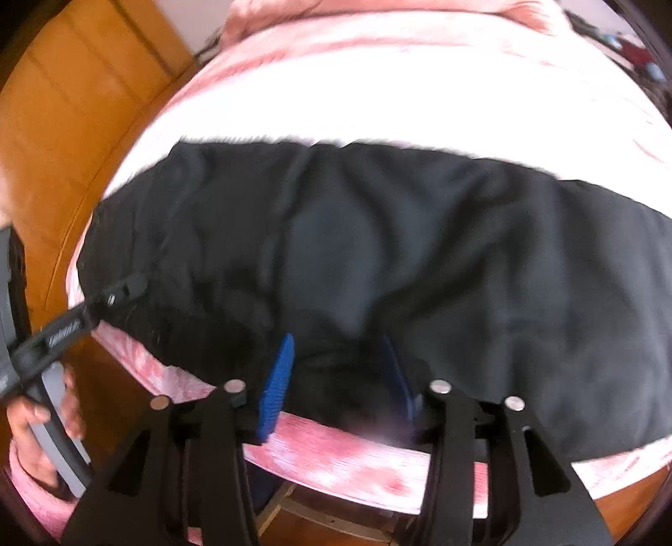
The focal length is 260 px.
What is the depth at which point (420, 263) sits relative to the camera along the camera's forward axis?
136 mm

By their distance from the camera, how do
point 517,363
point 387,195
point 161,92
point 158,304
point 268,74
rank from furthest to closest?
1. point 161,92
2. point 268,74
3. point 158,304
4. point 387,195
5. point 517,363

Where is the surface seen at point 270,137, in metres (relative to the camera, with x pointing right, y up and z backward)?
(-0.077, 0.158, -0.258)

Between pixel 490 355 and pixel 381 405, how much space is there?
0.198 feet

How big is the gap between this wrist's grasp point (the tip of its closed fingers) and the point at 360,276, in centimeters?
4.0

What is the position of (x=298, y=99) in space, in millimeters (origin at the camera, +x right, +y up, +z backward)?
(-51, 232, -279)

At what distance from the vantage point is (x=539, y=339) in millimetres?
105

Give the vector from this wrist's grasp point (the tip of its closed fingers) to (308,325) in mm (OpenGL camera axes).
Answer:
(-17, 9, -12)

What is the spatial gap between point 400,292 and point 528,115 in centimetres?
25.5

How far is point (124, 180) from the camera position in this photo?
0.395m

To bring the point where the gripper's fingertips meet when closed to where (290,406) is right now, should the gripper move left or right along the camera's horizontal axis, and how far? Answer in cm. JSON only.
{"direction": "left", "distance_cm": 2.8}

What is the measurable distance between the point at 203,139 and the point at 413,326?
0.388m

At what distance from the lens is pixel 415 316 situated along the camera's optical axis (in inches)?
4.96

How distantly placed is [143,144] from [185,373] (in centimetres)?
61.7

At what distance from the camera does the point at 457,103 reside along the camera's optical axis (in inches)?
8.16

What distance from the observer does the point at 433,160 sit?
0.152 meters

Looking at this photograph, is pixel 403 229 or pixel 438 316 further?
pixel 403 229

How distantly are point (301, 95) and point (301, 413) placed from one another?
0.352 meters

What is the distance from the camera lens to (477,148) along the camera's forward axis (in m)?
0.181

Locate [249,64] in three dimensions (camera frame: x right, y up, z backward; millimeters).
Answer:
(-209, 502, -433)

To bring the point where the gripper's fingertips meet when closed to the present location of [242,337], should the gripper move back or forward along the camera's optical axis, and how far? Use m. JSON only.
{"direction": "forward", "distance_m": 0.025}

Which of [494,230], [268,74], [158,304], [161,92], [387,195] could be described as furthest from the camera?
[161,92]

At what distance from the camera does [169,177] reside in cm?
24.1

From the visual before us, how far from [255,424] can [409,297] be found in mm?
98

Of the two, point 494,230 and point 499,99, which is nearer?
point 494,230

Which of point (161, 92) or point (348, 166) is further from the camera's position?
point (161, 92)

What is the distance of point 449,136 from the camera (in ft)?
0.634
